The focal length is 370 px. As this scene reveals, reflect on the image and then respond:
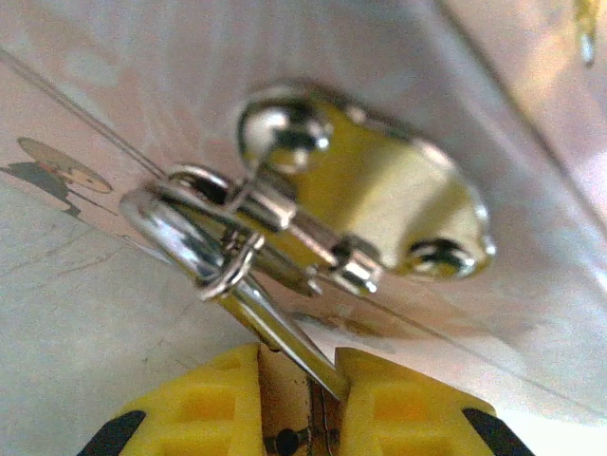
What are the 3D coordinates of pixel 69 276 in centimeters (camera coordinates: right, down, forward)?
(-4.9, 1.0, 7.9)

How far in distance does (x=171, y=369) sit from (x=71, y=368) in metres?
0.02

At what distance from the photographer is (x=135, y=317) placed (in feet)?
0.28

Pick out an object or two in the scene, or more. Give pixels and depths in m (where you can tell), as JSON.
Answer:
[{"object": "brass latch plate", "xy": [403, 195]}, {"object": "thin silver key", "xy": [285, 332], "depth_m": 0.065}, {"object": "small padlock", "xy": [289, 242], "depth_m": 0.055}]

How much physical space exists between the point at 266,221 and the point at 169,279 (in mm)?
50

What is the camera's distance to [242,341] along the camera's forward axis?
0.329 feet

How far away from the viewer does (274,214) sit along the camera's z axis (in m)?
0.05

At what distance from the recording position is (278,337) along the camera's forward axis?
65 millimetres

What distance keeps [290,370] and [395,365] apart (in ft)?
0.07

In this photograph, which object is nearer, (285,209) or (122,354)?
(285,209)

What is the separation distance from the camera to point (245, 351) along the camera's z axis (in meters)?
0.08

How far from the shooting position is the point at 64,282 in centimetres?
7.9

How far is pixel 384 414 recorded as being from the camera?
0.06 m

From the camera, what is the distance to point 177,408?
0.06m

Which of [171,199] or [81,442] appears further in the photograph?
[81,442]

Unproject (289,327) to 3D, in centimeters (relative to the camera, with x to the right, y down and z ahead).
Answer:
(-0.1, 1.7, 6.6)

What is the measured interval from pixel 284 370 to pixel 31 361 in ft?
0.17

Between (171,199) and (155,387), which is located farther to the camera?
(155,387)
